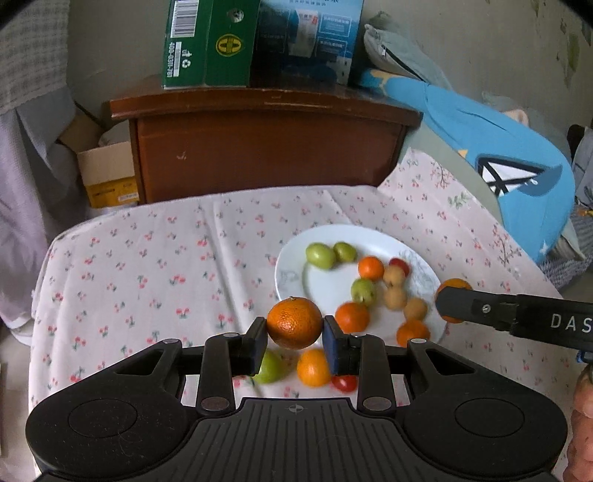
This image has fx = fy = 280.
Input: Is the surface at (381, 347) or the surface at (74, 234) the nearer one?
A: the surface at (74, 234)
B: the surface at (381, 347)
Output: B
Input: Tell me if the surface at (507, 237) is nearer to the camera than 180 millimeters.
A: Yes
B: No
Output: B
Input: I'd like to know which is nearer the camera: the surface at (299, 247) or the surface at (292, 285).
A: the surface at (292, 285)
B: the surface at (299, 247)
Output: A
